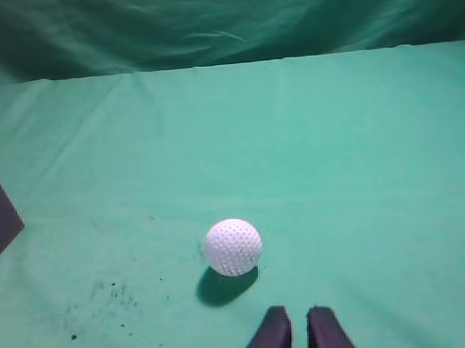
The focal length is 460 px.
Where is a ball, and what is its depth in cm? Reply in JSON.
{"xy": [232, 248], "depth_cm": 30.7}
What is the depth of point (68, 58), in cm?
72.2
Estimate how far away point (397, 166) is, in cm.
41.9
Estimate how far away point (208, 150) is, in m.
0.48
